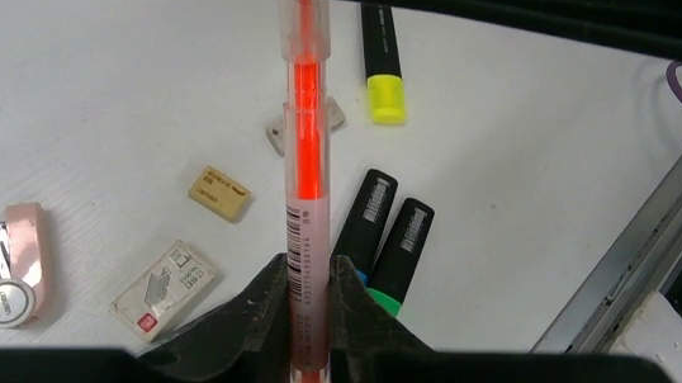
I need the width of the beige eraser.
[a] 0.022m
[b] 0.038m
[a] 0.022m
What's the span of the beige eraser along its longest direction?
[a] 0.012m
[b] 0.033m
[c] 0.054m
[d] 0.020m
[b] 0.033m
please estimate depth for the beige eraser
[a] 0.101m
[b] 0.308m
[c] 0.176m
[b] 0.308m
